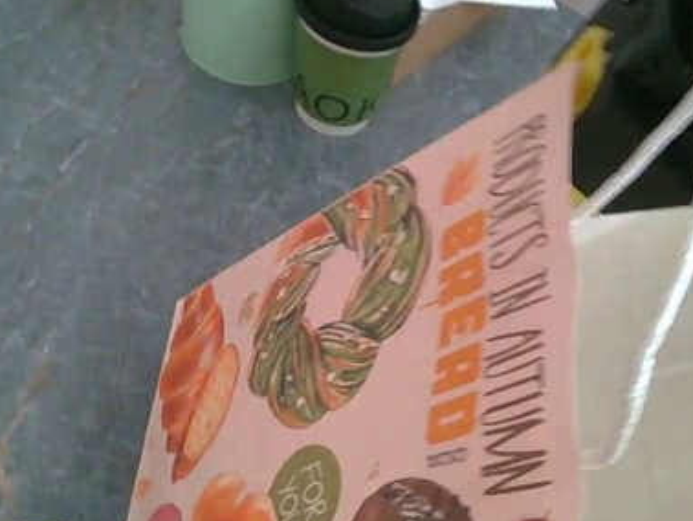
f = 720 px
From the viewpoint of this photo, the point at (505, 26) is 70 cm away.
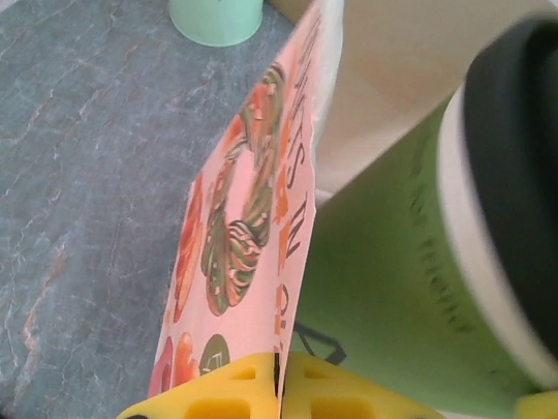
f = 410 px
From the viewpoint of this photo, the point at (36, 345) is 32 cm away.
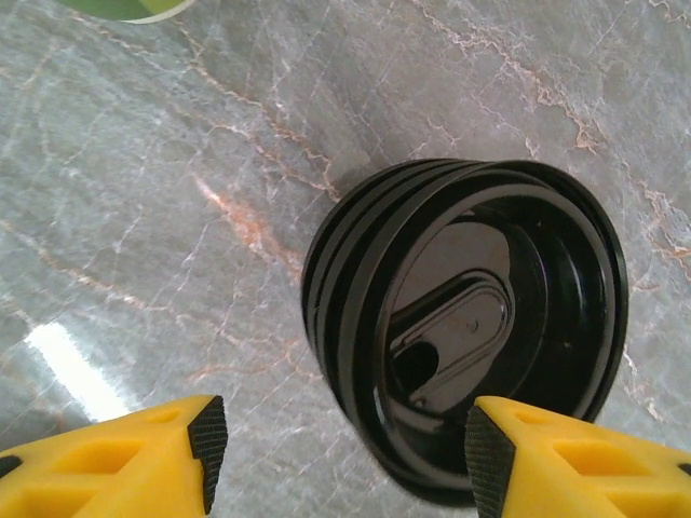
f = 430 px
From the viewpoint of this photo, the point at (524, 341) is 15 cm away.
